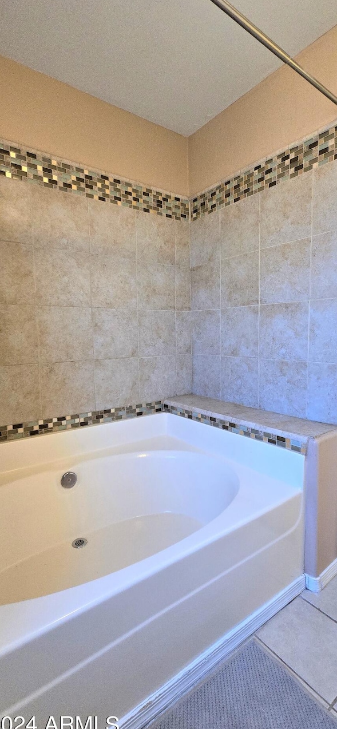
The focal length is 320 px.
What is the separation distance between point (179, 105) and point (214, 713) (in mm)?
2765

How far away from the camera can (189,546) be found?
3.29 feet

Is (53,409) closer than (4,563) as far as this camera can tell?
No

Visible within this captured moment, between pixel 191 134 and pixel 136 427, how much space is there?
6.64 feet

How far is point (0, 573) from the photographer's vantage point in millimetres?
1388

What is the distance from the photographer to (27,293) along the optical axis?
1645 millimetres

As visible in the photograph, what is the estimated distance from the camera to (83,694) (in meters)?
0.80

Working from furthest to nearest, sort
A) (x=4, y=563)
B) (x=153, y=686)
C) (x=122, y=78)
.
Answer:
(x=122, y=78), (x=4, y=563), (x=153, y=686)

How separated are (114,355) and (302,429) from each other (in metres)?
1.13

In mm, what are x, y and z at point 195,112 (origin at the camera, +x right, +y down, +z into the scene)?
(167, -1559, 1994)

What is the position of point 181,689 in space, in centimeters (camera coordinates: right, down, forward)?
(4, 101, 100)

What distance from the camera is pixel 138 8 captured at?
4.41ft

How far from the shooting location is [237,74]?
1.70m

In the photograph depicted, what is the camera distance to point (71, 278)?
1777 mm

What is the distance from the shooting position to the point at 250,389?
1934 mm

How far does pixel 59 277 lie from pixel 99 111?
1005mm

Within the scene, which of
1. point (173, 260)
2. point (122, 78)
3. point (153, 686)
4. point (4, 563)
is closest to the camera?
point (153, 686)

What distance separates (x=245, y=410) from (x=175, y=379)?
60 cm

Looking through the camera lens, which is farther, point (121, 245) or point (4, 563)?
point (121, 245)

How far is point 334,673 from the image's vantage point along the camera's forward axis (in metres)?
1.06

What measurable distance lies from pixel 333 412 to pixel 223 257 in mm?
1130

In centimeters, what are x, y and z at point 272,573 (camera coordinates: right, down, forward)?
(41, 82, 126)
